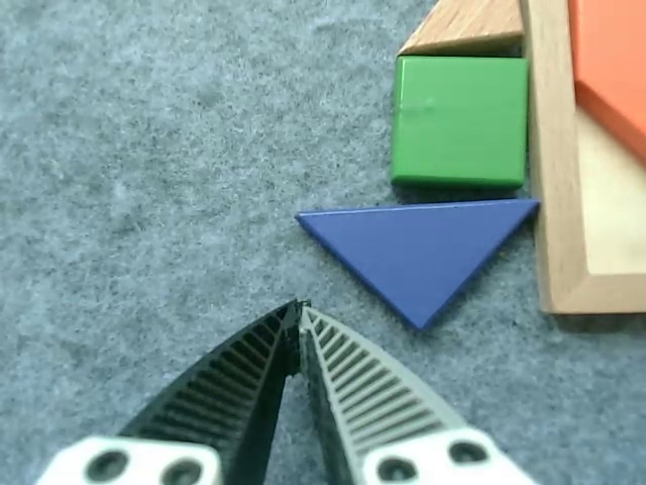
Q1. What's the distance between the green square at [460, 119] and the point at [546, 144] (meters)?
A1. Estimated: 0.022 m.

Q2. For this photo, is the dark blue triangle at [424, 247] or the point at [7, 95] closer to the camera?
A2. Looks like the dark blue triangle at [424, 247].

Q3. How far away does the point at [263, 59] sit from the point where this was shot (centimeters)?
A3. Its depth is about 13.3 cm.

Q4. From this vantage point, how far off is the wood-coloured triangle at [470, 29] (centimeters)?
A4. Maybe 11.9 cm.

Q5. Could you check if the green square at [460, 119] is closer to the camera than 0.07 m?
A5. no

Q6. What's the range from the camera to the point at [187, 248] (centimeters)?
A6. 13.1 cm.

